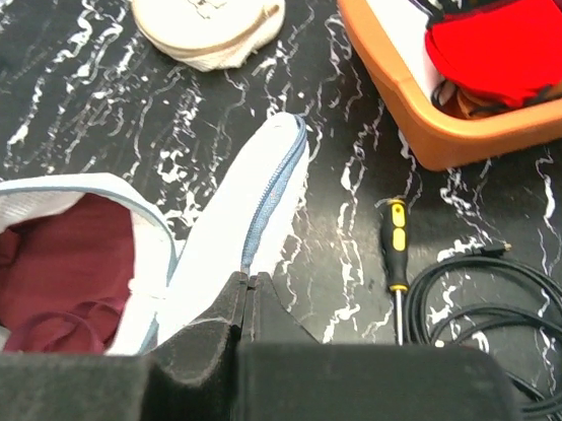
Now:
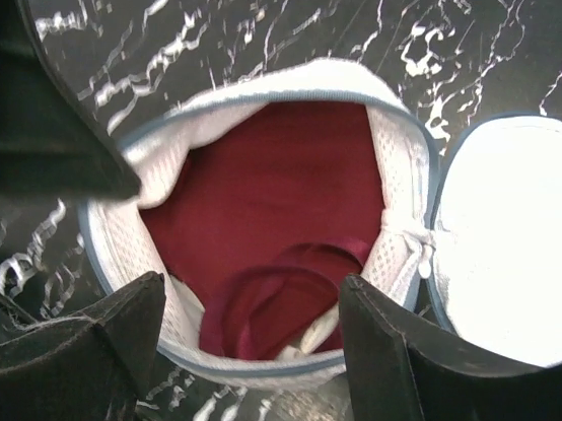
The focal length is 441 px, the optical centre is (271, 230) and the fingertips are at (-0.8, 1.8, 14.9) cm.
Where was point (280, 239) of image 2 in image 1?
[75, 298]
